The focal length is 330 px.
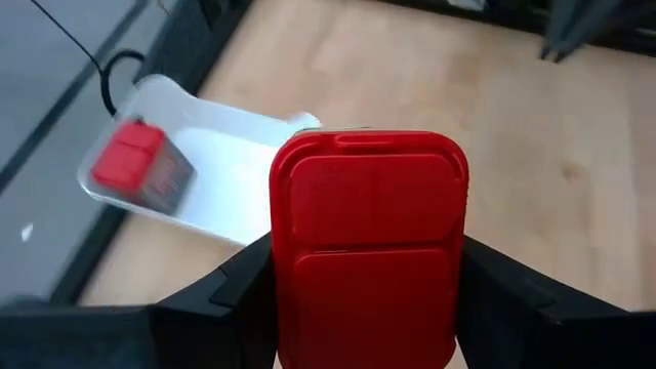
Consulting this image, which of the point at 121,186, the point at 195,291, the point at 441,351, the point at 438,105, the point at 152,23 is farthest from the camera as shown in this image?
the point at 152,23

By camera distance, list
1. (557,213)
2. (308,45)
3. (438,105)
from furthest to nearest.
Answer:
(308,45) > (438,105) > (557,213)

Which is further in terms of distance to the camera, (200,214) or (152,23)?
(152,23)

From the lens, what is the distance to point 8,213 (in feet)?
4.075

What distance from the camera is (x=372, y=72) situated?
0.447m

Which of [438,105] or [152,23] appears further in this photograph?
[152,23]

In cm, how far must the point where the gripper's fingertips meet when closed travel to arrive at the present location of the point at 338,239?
3.4

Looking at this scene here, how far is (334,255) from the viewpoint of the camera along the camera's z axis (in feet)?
0.254

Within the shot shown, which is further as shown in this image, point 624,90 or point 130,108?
point 624,90

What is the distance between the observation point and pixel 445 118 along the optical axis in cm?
41.6

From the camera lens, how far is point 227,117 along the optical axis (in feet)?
1.210

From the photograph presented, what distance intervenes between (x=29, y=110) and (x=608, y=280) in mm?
1977

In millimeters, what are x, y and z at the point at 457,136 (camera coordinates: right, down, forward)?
(155, -62, 405)

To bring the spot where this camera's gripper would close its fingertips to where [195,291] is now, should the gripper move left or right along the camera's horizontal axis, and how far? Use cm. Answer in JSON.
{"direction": "left", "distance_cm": 3.6}

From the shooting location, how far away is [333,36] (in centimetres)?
47.5

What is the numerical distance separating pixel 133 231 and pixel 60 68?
166.2cm

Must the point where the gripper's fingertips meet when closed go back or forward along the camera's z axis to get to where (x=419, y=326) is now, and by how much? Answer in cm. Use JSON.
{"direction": "back", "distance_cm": 2.7}

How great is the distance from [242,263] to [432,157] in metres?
0.050

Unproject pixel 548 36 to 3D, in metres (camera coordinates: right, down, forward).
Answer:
(0.112, -0.078, 0.168)

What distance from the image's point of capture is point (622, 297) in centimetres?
32.7

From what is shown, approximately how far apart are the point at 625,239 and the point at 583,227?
0.043m

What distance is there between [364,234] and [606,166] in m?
0.445

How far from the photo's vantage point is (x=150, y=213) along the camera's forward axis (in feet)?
0.976

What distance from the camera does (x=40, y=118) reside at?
4.628ft

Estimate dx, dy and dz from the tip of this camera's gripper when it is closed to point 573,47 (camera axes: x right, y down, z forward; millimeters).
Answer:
(112, -89, 55)

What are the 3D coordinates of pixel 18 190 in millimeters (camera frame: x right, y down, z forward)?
(-1215, 8, 1280)

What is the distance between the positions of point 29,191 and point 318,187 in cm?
167.8
